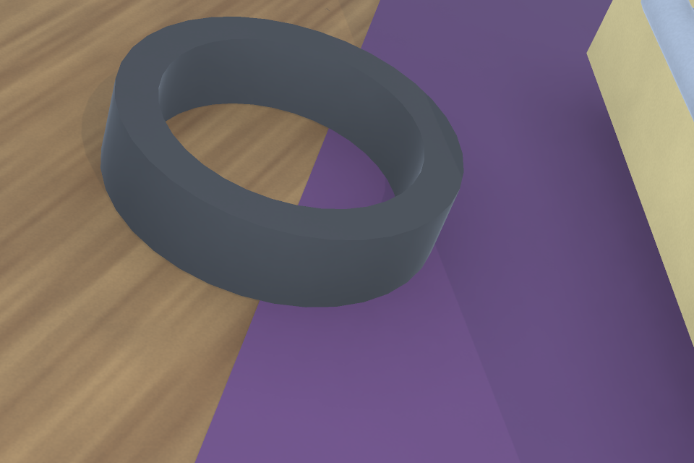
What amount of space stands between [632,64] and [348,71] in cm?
9.6

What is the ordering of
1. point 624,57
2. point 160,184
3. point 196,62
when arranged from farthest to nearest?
point 624,57
point 196,62
point 160,184

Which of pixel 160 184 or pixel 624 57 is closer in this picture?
pixel 160 184

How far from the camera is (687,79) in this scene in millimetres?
272

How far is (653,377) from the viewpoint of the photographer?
1.075 ft

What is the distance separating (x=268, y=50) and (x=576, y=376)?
0.434 feet

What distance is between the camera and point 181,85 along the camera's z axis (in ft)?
1.135

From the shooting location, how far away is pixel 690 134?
1.111ft

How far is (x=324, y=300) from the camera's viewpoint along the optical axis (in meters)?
0.308

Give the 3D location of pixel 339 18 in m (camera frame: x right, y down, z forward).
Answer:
(-0.003, -0.077, 0.428)

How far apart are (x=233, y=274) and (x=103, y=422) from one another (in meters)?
0.055

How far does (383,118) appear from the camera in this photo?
357mm

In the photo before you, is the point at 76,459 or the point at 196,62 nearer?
the point at 76,459

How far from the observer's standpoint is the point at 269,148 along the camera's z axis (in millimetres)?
356

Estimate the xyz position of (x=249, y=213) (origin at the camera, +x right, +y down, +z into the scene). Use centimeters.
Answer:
(-2.4, -0.4, 29.2)

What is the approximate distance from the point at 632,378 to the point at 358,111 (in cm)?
11.4

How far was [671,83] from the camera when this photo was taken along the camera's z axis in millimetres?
356

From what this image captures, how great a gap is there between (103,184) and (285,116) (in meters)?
0.072

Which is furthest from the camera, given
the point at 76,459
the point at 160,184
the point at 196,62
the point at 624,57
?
the point at 624,57

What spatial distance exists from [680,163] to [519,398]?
0.089 meters

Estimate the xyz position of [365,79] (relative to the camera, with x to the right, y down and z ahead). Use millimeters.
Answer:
(6, -46, 357)

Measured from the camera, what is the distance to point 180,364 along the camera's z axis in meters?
0.282

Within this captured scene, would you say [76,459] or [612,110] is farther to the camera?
[612,110]
